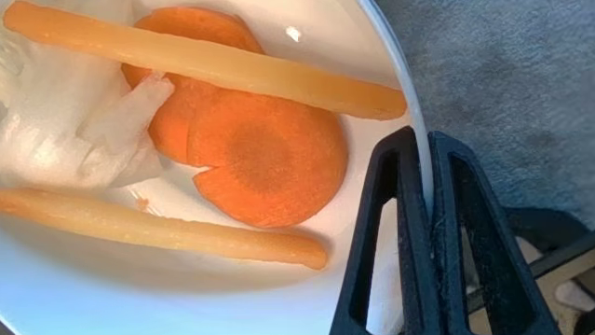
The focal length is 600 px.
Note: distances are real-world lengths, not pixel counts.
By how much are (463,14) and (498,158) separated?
19.2 cm

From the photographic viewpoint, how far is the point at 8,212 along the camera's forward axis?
0.160 meters

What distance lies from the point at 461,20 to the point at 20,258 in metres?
0.664

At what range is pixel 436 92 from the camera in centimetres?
76.8

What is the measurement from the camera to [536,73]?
71.4cm

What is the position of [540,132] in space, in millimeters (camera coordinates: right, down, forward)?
(312, -45, 733)

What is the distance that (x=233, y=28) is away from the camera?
152mm

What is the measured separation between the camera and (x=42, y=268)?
0.534ft

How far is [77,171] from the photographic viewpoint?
0.155 m

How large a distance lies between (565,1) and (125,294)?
66.9 centimetres

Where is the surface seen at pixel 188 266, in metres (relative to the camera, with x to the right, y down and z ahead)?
(-0.029, 0.027, 0.169)

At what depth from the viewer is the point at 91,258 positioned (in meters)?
0.166

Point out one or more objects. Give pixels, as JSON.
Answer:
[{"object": "scraps", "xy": [243, 149]}, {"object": "dish", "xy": [84, 317]}]

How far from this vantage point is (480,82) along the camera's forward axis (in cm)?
74.4
